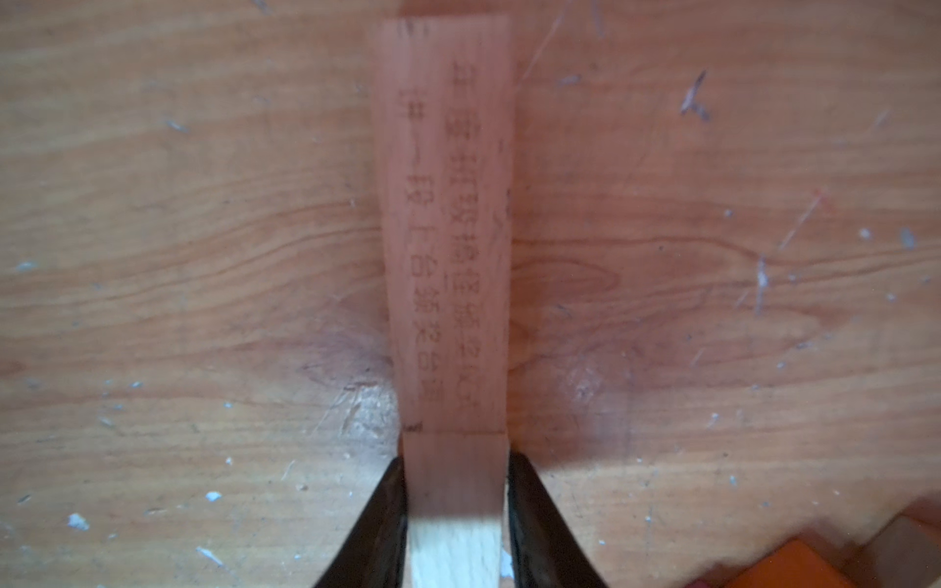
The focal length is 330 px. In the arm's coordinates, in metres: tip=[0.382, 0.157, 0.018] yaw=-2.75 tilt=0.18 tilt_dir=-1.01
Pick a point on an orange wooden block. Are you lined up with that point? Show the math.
Orange wooden block: at (792, 566)
Spot straight below the gripper: (463, 475)
Gap right in the picture ≈ 0.098 m
Gap up in the picture ≈ -0.027 m
Picture right, in the arm's axes = (cos(yaw), sin(yaw)) = (cos(-2.75), sin(-2.75)) = (-0.924, -0.382)
Picture up, in the arm's axes = (-sin(yaw), cos(yaw)) = (0.382, -0.924)
Move = gap right × picture right + gap up × picture up = 0.098 × (-0.924, -0.382) + (-0.027) × (0.382, -0.924) = (-0.101, -0.012) m
Target = tip + move = (0.382, 0.157) + (-0.101, -0.012) = (0.281, 0.145) m
Length of the move = √((-0.101)² + (-0.012)²) = 0.102 m
Lined up (within 0.02 m)? 0.102 ≥ 0.02, so no
